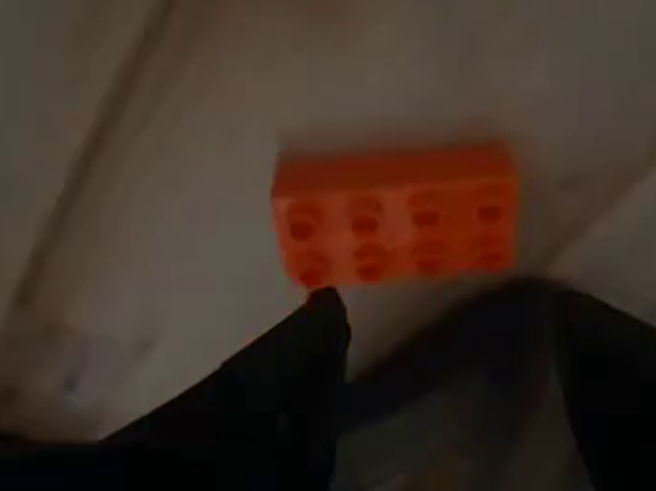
Tell me whether the jaws would still fall short of the orange brick once pushed 2.5 centimeters along their axis. Yes.
Is the target, the orange brick, left or right of where the fingers are? left
